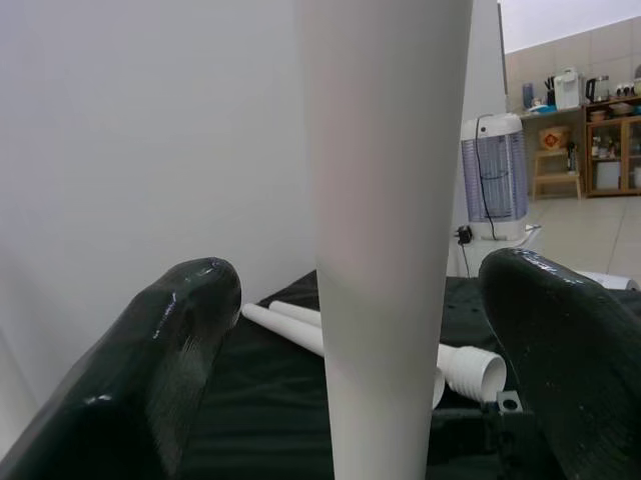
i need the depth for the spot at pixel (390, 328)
9.4 centimetres from the camera.
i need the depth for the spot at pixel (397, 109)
7.3 centimetres from the camera.
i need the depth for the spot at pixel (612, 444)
6.1 centimetres from the camera.
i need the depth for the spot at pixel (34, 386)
53.0 centimetres from the camera.
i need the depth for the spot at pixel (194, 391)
7.5 centimetres from the camera.
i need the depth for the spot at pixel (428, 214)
8.7 centimetres from the camera.
